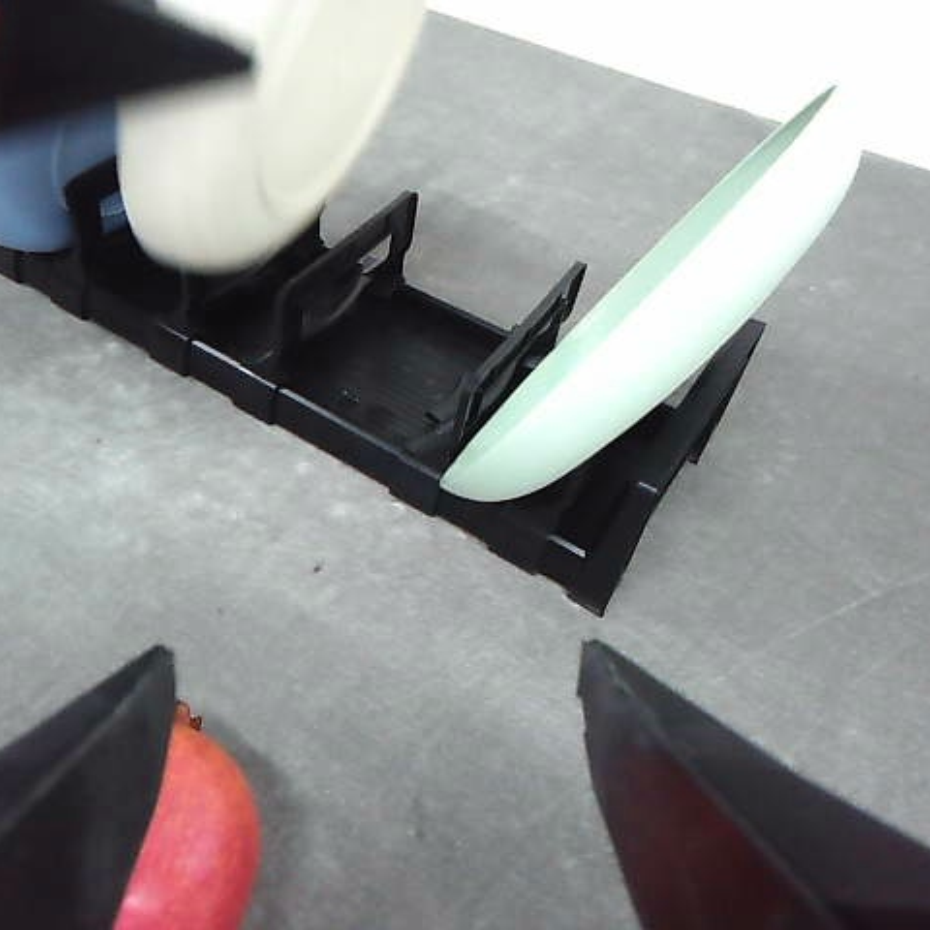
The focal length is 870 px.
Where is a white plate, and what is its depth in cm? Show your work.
Location: (233, 163)
Endpoints: (119, 136), (369, 136)
Span in pixels = 369 − 119 = 250 px
Real span ≈ 9.0 cm
Distance from the camera = focal length × real span ÷ span in pixels = 870 × 9.0 ÷ 250 = 31.3 cm
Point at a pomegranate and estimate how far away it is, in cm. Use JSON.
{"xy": [194, 872], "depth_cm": 22.6}
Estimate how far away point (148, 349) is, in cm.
44.5
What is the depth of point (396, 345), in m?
0.46
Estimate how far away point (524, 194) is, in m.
0.57
